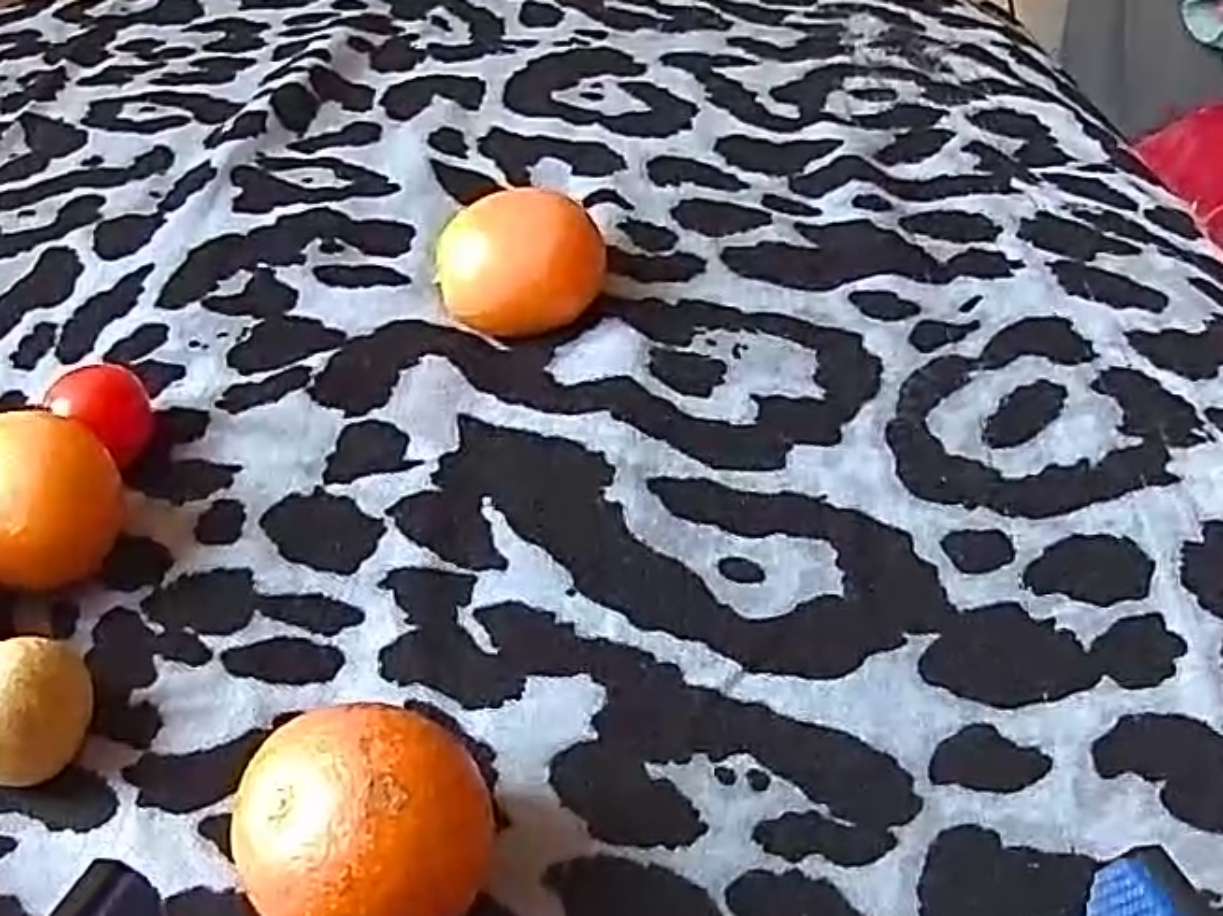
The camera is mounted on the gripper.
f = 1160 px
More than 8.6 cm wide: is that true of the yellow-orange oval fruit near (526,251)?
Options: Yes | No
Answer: No
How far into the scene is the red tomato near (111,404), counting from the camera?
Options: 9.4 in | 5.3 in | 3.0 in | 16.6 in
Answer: 9.4 in
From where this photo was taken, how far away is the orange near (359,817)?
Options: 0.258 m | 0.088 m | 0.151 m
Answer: 0.151 m
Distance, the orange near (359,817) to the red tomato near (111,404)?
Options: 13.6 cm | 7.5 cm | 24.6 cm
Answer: 13.6 cm
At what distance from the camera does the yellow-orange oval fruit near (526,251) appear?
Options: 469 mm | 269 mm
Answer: 269 mm
